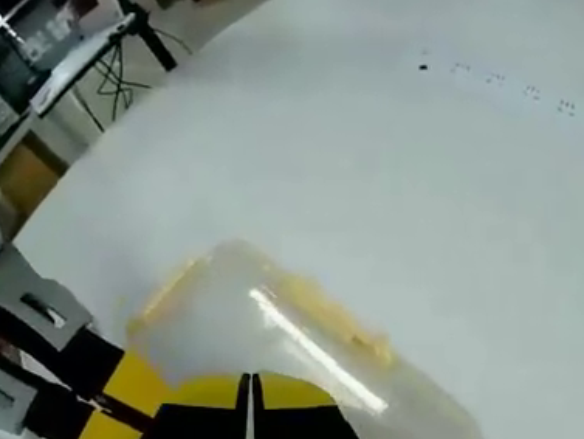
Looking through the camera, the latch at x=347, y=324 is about 8.1 inches away.
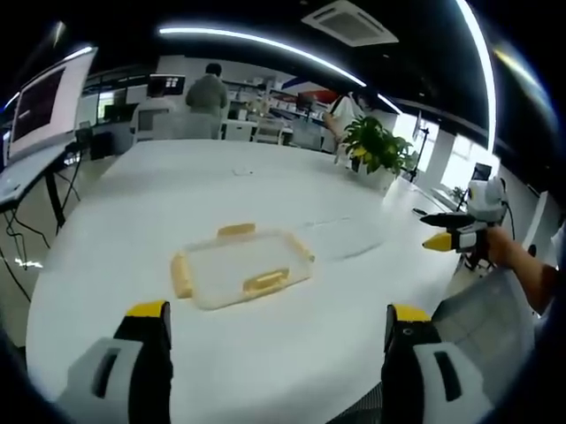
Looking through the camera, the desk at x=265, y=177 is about 23.0 inches away.
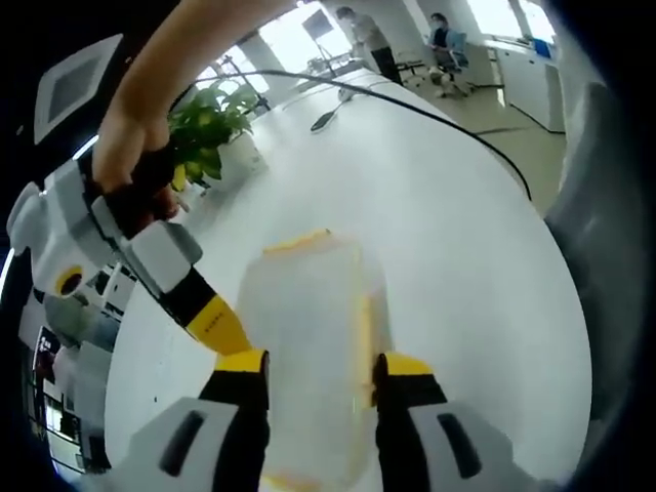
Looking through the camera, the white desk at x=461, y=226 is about 7.5 inches away.
